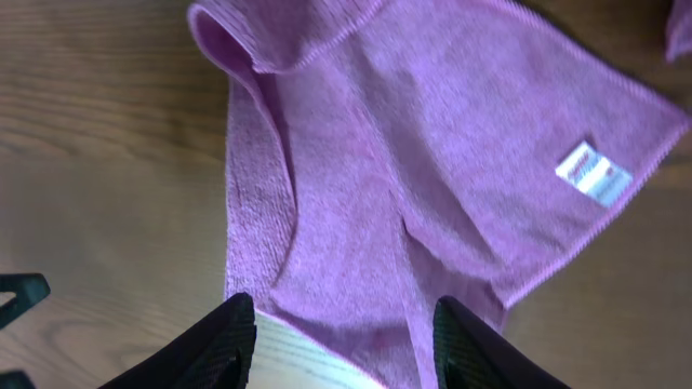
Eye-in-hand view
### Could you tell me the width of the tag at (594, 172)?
Roughly 22 mm.

